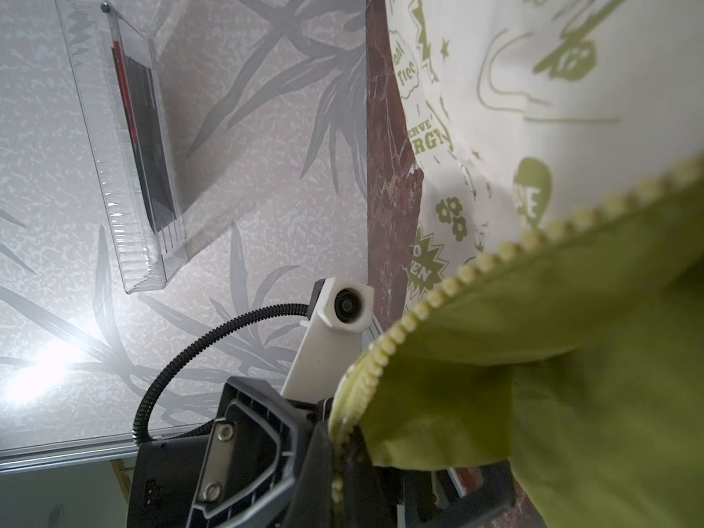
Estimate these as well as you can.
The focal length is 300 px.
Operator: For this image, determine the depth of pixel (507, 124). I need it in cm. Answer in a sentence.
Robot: From where the picture was taken, pixel (507, 124) is about 11.4 cm away.
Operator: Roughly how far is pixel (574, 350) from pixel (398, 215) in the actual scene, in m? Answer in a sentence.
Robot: Pixel (574, 350) and pixel (398, 215) are 0.243 m apart.
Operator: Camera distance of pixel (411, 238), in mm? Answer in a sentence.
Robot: The range from the camera to pixel (411, 238) is 322 mm.
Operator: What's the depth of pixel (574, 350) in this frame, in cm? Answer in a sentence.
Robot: In camera coordinates, pixel (574, 350) has a depth of 13.6 cm.
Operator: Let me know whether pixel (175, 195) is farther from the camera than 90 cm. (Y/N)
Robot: N
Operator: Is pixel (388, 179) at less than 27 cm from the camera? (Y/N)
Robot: N
